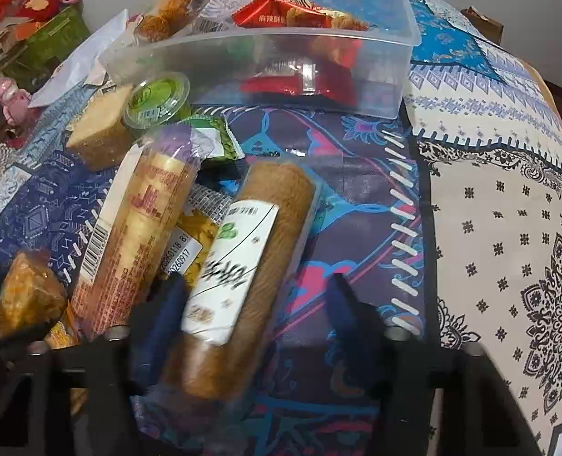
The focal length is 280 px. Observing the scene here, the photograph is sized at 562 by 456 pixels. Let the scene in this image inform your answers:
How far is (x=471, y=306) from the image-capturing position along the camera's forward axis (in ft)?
0.36

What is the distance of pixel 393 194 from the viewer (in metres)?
0.14

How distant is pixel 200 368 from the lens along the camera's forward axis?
89mm

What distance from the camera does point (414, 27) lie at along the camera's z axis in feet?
0.41

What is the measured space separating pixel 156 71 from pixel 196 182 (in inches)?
4.37

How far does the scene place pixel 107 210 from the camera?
11.7cm

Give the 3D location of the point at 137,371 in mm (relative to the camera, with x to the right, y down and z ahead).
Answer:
(-38, 40, 63)

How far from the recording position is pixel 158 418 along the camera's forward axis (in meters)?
0.10

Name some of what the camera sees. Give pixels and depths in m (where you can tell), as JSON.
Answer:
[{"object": "clear plastic box", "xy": [354, 41]}, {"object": "stiffer biscuit tube", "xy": [136, 237], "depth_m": 0.109}, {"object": "patchwork tablecloth", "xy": [513, 191]}]

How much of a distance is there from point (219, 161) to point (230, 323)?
0.10 m

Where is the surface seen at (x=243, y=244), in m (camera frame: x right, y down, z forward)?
(-0.014, 0.006, 0.106)

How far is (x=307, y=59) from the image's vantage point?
0.507 ft

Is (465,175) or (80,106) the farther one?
(80,106)

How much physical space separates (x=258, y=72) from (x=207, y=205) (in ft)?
0.34

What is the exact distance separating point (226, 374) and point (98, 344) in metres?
0.05

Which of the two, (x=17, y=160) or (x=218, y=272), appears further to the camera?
(x=17, y=160)

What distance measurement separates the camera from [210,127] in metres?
0.16

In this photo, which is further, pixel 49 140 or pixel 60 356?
pixel 49 140
